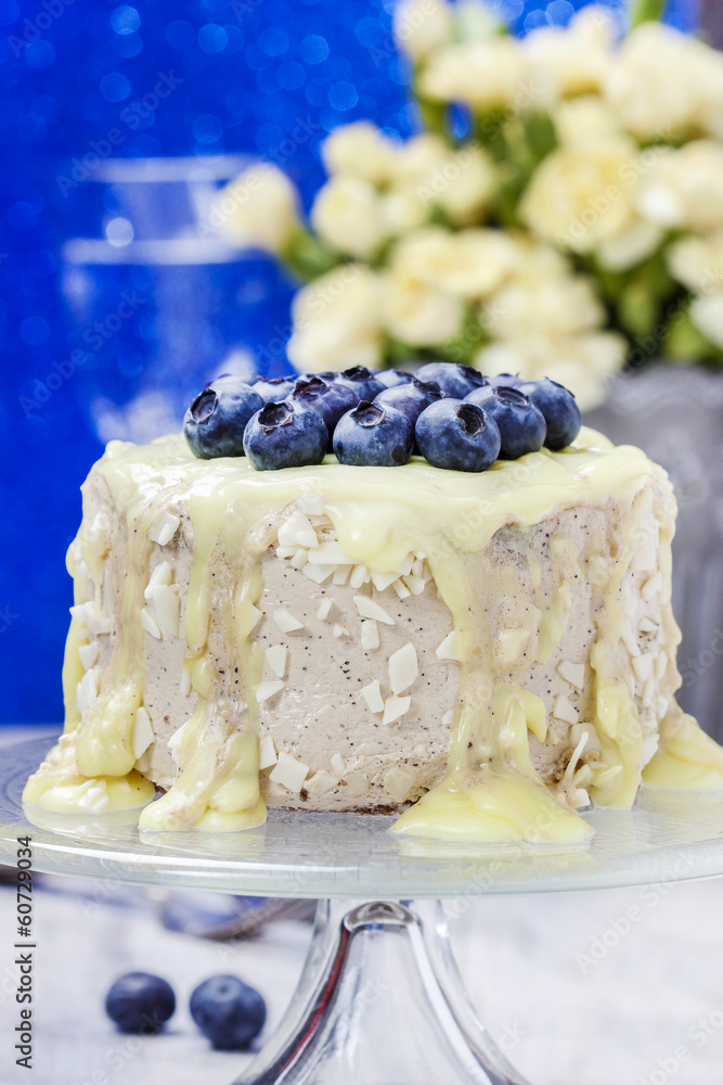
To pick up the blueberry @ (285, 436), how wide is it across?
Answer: 0.7 inches
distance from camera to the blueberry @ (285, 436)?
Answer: 14.2 inches
